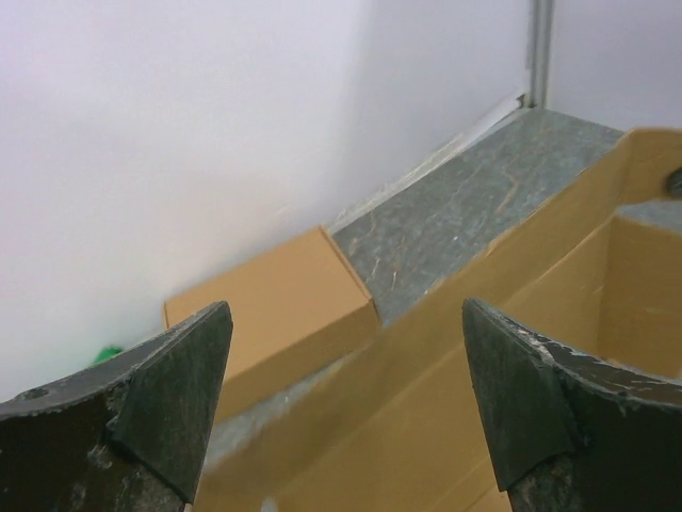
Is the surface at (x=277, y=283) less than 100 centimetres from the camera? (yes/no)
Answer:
Yes.
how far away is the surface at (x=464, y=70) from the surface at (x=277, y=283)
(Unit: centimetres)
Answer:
49.9 centimetres.
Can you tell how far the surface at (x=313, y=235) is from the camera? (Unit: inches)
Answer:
24.6 inches.
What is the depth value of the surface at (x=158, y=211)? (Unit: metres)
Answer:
0.550 metres.
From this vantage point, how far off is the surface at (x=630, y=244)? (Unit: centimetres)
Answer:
24.5 centimetres.
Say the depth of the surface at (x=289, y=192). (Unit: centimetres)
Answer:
63.6 centimetres.
